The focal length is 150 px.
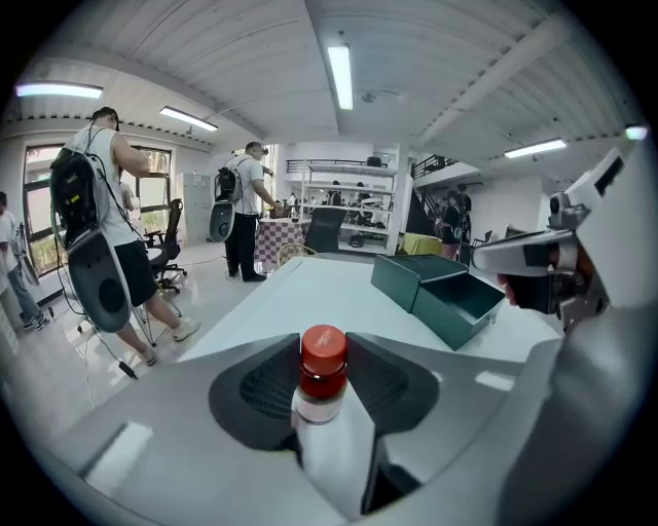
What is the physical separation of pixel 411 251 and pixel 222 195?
9.631 ft

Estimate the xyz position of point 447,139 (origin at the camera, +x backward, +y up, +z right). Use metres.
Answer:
(-2.430, 2.734, 2.781)

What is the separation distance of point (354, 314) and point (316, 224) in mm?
1682

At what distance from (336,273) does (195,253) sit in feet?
12.30

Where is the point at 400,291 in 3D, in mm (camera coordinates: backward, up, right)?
(-310, -68, 162)

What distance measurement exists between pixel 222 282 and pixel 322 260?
2.01 metres

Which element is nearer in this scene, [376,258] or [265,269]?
[376,258]

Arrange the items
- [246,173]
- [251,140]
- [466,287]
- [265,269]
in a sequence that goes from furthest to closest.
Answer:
[251,140] → [265,269] → [246,173] → [466,287]

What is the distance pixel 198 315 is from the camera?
1.26m

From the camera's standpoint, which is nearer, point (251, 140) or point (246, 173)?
point (246, 173)

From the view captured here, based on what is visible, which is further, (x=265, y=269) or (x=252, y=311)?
(x=265, y=269)

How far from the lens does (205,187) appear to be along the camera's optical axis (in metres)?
3.42

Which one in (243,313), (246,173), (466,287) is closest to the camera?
(243,313)

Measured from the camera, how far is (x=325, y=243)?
6.778ft

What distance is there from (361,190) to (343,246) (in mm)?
1281

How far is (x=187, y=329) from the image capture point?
1.07 m

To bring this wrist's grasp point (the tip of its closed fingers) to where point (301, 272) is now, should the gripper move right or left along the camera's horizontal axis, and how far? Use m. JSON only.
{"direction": "left", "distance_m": 0.075}

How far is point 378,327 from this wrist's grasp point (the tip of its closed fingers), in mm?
181

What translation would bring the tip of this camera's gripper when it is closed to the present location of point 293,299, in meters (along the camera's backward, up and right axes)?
(-0.216, -0.032, -0.075)

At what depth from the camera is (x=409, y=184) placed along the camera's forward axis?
4.99 m

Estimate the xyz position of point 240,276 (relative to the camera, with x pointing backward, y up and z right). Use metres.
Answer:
(-2.124, -0.254, -1.246)

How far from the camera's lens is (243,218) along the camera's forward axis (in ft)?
5.42

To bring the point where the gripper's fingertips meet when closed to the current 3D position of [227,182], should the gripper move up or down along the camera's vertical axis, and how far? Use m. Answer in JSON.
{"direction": "up", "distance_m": 0.898}

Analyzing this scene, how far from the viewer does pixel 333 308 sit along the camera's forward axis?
0.30 m

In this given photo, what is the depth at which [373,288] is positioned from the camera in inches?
15.28

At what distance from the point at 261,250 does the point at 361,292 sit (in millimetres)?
2047

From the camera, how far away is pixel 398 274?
31.6 cm
